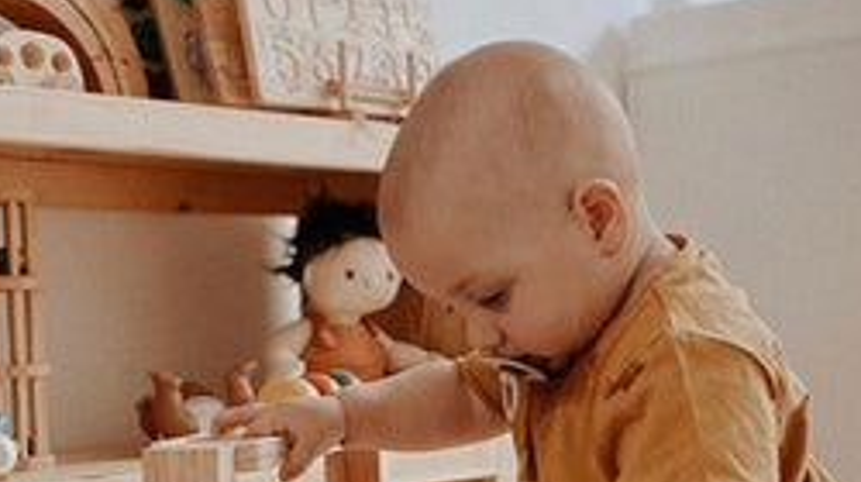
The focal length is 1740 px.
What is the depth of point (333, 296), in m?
1.62
